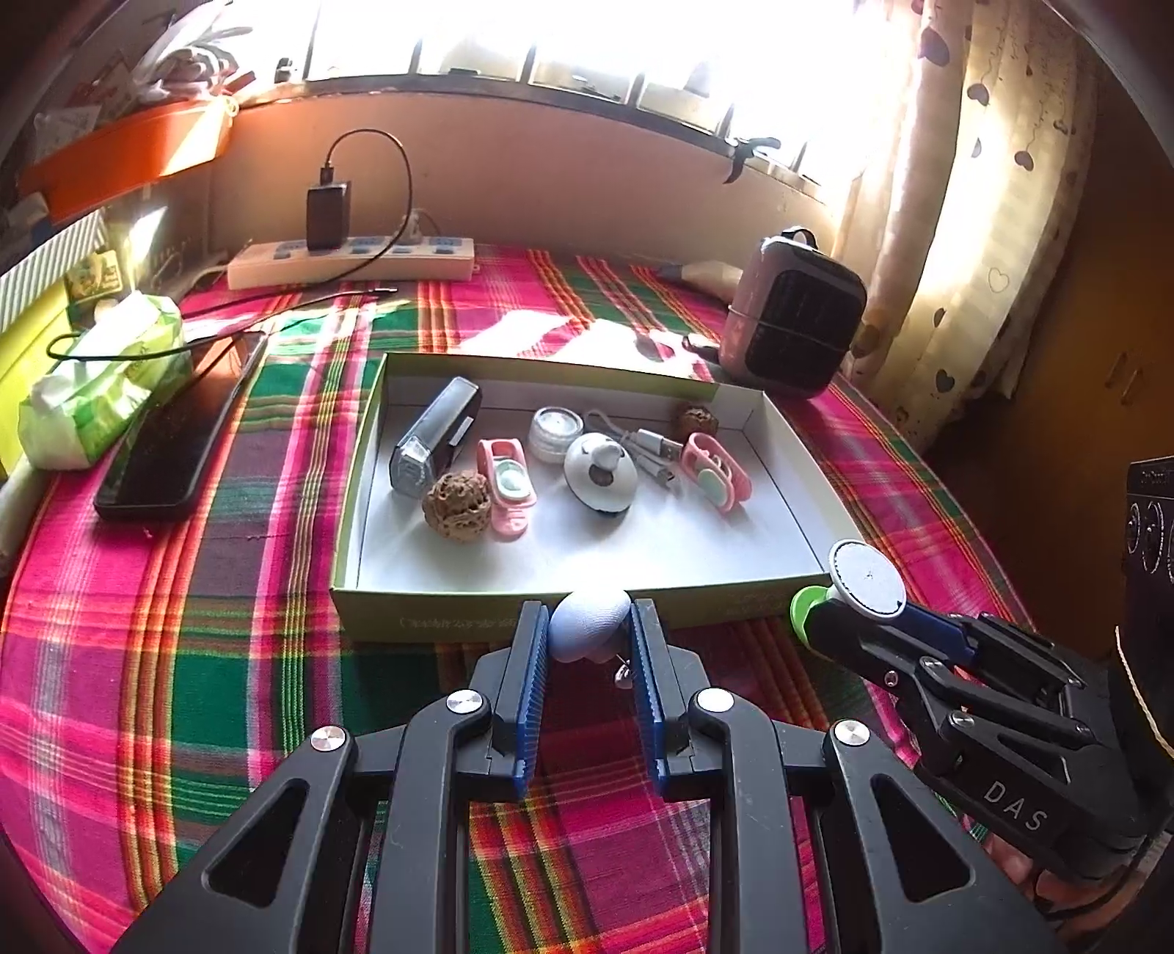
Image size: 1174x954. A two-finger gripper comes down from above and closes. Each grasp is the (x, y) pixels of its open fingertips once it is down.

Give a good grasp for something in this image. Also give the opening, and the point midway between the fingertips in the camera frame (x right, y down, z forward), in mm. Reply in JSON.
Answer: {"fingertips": [[528, 423], [621, 525]], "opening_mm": 81, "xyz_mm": [-8, -14, 229]}

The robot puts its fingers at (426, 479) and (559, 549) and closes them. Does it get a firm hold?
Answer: No

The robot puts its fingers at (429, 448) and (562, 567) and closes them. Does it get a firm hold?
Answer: No

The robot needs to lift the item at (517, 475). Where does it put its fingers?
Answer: [[417, 546], [542, 483]]

